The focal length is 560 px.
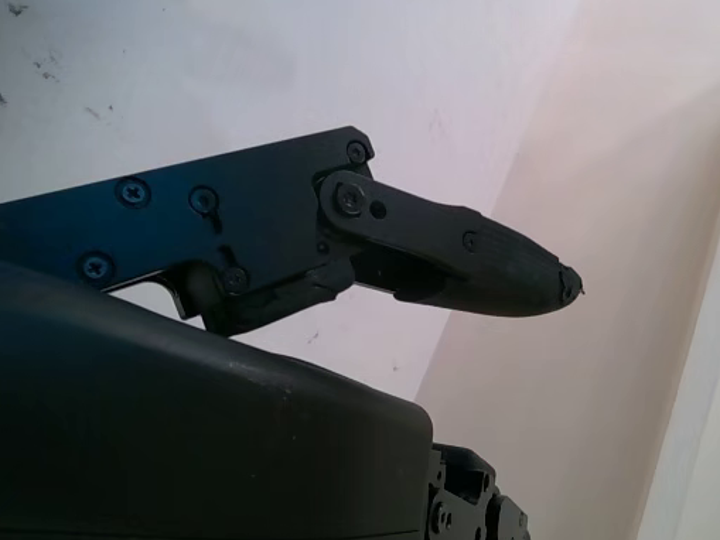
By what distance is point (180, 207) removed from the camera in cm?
7.7

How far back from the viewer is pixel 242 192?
0.08m

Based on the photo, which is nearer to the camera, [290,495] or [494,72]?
[290,495]

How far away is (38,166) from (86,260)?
0.17m

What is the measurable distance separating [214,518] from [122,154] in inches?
8.05

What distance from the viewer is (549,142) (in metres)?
0.61

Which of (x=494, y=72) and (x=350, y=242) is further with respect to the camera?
(x=494, y=72)

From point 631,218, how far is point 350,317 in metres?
0.35

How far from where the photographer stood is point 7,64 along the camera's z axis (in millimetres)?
195

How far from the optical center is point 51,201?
0.07 meters

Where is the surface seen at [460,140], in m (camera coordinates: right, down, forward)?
(0.088, -0.113, 0.479)

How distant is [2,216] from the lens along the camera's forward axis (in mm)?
67

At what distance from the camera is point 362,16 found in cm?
34.0

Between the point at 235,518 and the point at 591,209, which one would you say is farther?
the point at 591,209

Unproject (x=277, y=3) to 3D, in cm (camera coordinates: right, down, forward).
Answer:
(-4.2, -13.6, 28.5)

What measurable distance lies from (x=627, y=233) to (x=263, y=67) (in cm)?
45.6

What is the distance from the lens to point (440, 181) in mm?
469

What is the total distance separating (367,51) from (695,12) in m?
0.48

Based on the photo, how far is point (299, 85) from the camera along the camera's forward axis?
30.8 centimetres

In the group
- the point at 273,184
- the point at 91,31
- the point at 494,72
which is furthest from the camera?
the point at 494,72

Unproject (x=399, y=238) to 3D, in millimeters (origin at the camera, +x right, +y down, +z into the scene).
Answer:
(7, -5, 92)

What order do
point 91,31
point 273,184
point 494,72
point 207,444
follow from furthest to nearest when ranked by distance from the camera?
point 494,72
point 91,31
point 273,184
point 207,444
